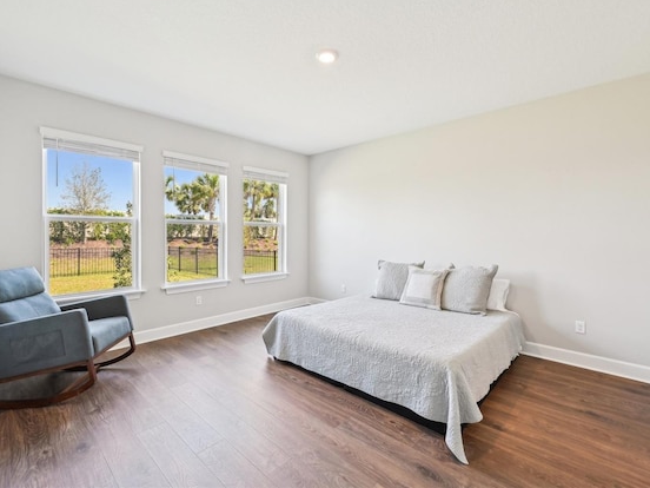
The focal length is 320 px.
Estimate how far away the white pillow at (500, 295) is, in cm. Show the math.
Edge pixels: (501, 278), (496, 311)
Physical size ≈ 33.1 cm
Size in pixels = √((501 − 496)² + (311 − 278)²) = 33 px
Depth = focal length × physical size ÷ size in pixels = 320 × 33.1 ÷ 33 = 321.0 cm
